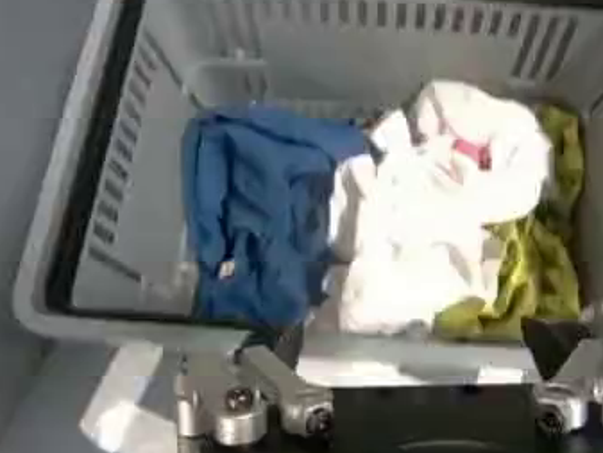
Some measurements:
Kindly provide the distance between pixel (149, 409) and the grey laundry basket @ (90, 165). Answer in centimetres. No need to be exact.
The distance from pixel (149, 409) to the grey laundry basket @ (90, 165) is 26 centimetres.
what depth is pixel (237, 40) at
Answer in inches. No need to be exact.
Along the camera's viewing axis, pixel (237, 40) is 22 inches out.
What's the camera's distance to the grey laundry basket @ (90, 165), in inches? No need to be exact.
The range from the camera to the grey laundry basket @ (90, 165) is 17 inches.
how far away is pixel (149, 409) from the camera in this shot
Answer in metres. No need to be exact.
Along the camera's viewing axis, pixel (149, 409) is 0.58 metres out.
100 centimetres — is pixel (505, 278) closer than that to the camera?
yes
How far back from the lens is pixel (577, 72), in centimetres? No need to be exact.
Pixel (577, 72) is at a depth of 49 centimetres.
